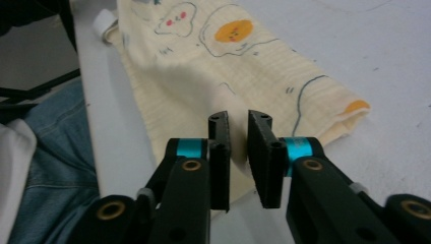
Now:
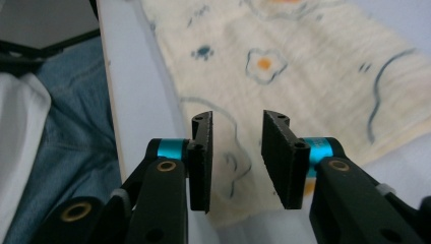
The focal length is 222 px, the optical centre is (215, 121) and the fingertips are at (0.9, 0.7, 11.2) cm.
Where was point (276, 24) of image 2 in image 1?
[225, 61]
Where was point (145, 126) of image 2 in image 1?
[120, 158]
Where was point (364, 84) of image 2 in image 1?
[290, 103]
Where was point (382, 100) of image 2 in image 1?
[302, 114]
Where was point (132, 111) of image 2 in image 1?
[109, 145]
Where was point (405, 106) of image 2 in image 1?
[316, 118]
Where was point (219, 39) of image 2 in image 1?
[181, 76]
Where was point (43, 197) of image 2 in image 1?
[29, 240]
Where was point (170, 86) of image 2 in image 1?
[139, 121]
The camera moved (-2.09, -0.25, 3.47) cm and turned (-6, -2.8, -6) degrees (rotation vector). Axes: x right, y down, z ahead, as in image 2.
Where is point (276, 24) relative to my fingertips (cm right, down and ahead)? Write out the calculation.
Match in image 1: (225, 61)
Lens distortion: small
With the camera's turn undone = (225, 61) rotated by (6, 2.8, 6) degrees = (244, 37)
Disparity in x = 244 - 276 = -32 px
Pixels from centre = 244 - 215 = 29 px
Depth = (focal length × move right - pixels from centre × move ahead) / disparity = (222 × (-2.09) - 29 × 3.47) / (-32) = (-463.98 - 100.63) / (-32) = -564.61 / (-32) = 17.6 cm
Right of the camera ≈ 5.0 cm
Down from the camera ≈ -7.8 cm
Offset = (right, down, depth) - fingertips = (5.0, -7.8, 17.6) - (0.9, 0.7, 11.2) = (4.1, -8.5, 6.4) cm
Would the fingertips close on that exact spot? no
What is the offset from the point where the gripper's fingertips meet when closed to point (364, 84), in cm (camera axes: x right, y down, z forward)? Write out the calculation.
Match in image 1: (290, 103)
Lens distortion: small
With the camera's turn undone = (290, 103) rotated by (6, 2.8, 6) degrees = (306, 88)
Disparity in x = 306 - 364 = -58 px
Pixels from centre = 306 - 215 = 91 px
Depth = (focal length × move right - pixels from centre × move ahead) / disparity = (222 × (-2.09) - 91 × 3.47) / (-58) = (-463.98 - 315.77) / (-58) = -779.75 / (-58) = 13.4 cm
Right of the camera = (x - centre x) × depth / focal length = (364 - 215) × 13.4 / 222 = 9.0 cm
Down from the camera = (y - centre y) × depth / focal length = (84 - 121) × 13.4 / 222 = -2.2 cm
Offset = (right, down, depth) - fingertips = (9.0, -2.2, 13.4) - (0.9, 0.7, 11.2) = (8.1, -2.9, 2.2) cm
Would the fingertips close on that exact spot? no
